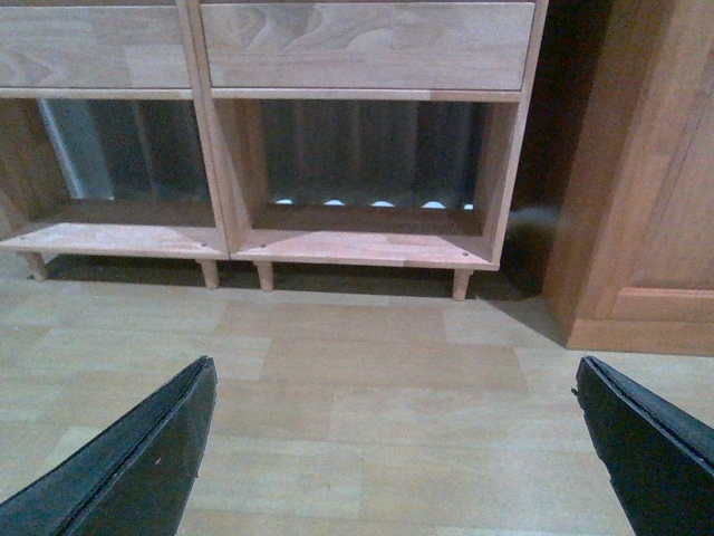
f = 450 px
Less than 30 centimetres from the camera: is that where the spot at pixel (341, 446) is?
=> Nope
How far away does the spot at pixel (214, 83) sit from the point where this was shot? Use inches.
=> About 33.1 inches from the camera.
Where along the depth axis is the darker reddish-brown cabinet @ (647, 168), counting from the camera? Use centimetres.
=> Roughly 72.7 centimetres.
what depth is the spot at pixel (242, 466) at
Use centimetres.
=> Roughly 68.4 centimetres.
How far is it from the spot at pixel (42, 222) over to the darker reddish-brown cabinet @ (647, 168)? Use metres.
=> About 1.331 metres apart.
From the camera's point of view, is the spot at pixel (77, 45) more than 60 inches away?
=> Nope
